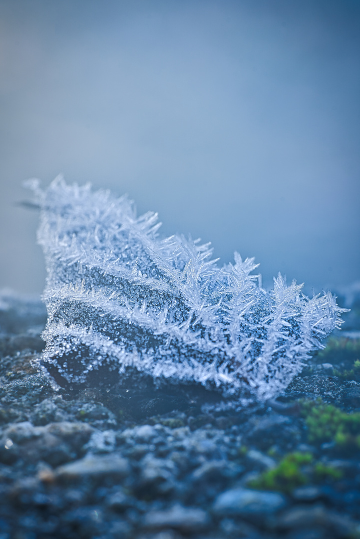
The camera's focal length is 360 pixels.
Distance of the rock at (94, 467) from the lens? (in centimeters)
Estimated at 5.4 cm.
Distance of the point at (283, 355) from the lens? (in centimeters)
Estimated at 7.3 cm.
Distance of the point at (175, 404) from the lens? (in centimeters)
Estimated at 7.5 cm.
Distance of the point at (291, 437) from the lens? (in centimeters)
Estimated at 6.2 cm.
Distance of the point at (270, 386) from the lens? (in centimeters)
Estimated at 7.0 cm.
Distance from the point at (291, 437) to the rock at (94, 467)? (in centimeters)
Roughly 3.3 cm.
